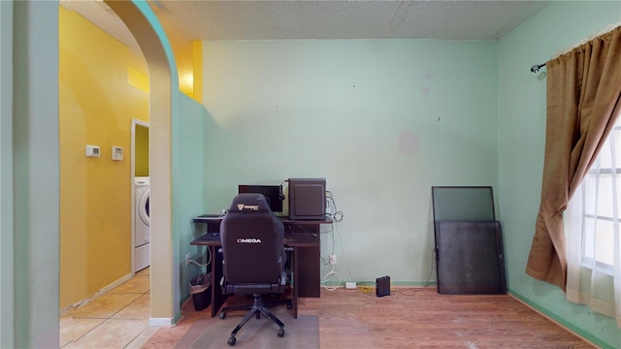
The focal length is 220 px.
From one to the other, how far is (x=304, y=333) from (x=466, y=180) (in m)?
2.53

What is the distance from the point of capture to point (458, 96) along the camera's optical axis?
2793 mm

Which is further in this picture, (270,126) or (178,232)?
(270,126)

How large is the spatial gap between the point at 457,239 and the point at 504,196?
792mm

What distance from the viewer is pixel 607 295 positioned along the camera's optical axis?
5.64ft

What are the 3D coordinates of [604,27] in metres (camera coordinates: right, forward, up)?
(2.29, 1.75, 1.14)

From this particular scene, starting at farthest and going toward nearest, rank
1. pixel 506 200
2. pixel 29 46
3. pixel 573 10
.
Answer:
pixel 506 200 → pixel 573 10 → pixel 29 46

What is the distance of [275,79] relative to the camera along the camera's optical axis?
279cm

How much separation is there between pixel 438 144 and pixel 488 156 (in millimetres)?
634

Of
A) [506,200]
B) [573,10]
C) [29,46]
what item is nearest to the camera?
[29,46]

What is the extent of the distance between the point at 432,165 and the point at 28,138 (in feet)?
10.9

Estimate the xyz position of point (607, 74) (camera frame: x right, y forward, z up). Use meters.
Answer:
(2.20, 1.66, 0.74)

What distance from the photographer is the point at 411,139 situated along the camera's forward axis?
9.15 feet

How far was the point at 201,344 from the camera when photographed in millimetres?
1806

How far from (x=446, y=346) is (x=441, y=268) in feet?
3.16

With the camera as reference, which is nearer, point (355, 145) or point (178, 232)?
point (178, 232)

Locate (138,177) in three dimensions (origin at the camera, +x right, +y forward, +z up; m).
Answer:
(-2.45, 3.20, -0.05)

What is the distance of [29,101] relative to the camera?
1026 millimetres

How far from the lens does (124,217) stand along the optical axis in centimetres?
285

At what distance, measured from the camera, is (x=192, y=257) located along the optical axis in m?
2.50

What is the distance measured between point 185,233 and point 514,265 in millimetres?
3639

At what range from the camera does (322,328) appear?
79.0 inches
